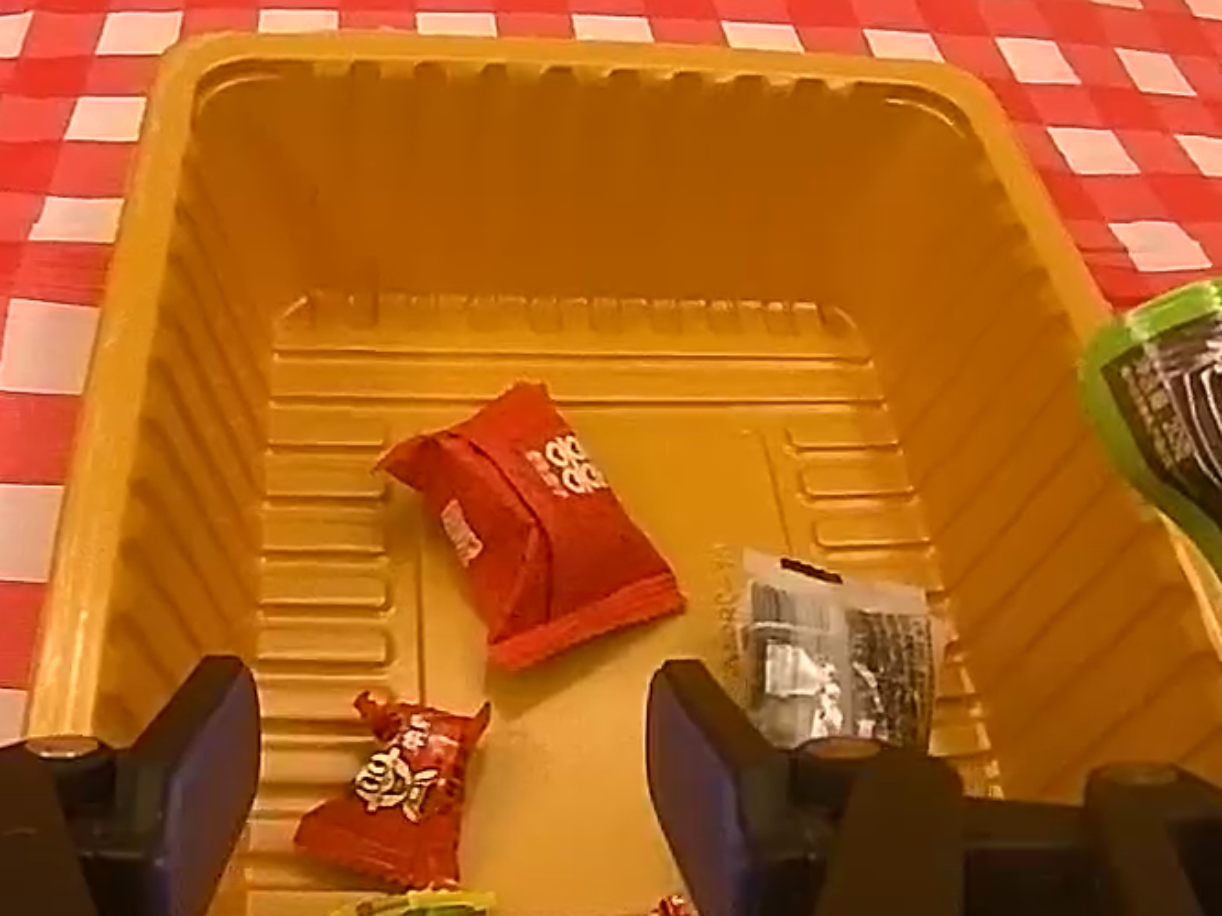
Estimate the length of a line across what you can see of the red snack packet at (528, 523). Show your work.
True size: about 5.5 cm
Opposite edges: (468, 417), (593, 637)
Size in pixels = sqrt((593 - 468)^2 + (637 - 417)^2) = 253 px
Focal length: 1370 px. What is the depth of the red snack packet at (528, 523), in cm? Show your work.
Depth = focal length * true size / size in pixels = 1370 * 5.5 / 253 = 29.8 cm
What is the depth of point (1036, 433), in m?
0.280
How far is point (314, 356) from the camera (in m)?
0.341
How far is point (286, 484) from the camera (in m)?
0.312
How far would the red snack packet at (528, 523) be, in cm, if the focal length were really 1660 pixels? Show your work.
Depth = focal length * true size / size in pixels = 1660 * 5.5 / 253 = 36.1 cm
